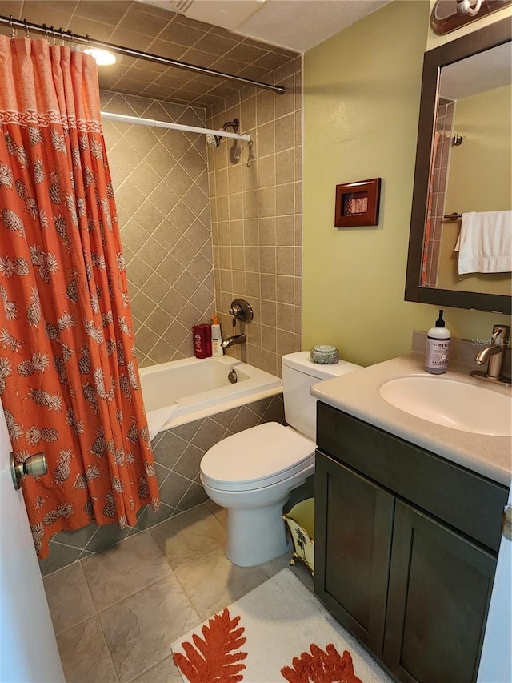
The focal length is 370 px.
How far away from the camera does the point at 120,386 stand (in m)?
1.57

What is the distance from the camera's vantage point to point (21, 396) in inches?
53.2

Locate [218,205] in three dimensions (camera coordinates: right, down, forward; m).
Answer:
(-0.26, -0.92, 2.53)

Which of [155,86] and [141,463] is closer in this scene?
[141,463]

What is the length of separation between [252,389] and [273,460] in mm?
632

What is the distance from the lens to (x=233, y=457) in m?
1.58

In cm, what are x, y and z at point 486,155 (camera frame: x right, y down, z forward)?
(71, -57, 114)

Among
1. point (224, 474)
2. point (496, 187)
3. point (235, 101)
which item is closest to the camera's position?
point (496, 187)

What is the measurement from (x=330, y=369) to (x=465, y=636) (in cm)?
97

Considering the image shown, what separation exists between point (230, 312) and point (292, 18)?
1.55m

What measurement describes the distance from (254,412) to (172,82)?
6.05 feet

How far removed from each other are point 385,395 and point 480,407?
0.29 m

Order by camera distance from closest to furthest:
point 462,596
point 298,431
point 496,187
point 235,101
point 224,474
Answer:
point 462,596 → point 496,187 → point 224,474 → point 298,431 → point 235,101

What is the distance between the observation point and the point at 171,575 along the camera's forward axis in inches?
62.9

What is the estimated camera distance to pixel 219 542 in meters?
1.76

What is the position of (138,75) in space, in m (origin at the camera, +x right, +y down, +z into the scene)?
(-0.60, -1.36, 1.90)

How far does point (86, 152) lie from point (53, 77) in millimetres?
248

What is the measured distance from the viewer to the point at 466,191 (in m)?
1.20

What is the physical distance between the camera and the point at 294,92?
180 centimetres

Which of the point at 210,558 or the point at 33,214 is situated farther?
the point at 210,558

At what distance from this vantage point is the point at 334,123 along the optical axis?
164 centimetres

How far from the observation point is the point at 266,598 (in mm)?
1466

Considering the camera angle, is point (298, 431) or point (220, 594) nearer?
point (220, 594)
